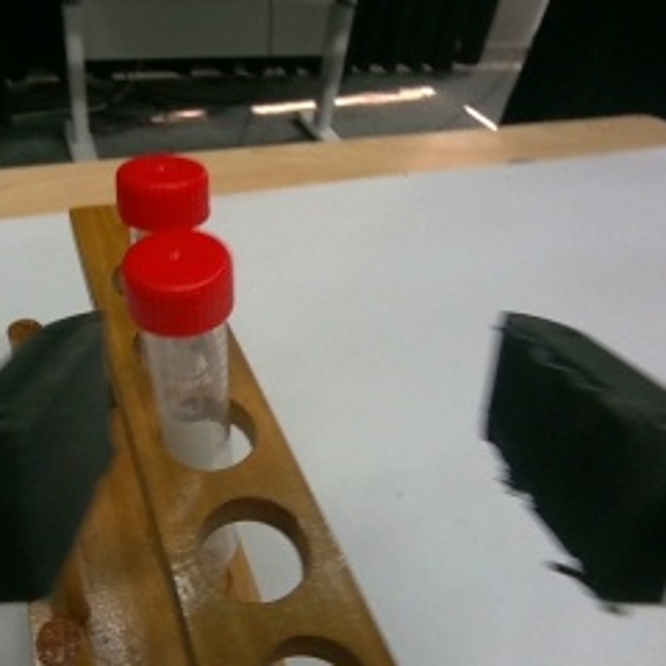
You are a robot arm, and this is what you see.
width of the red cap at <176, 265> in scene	0.02 meters
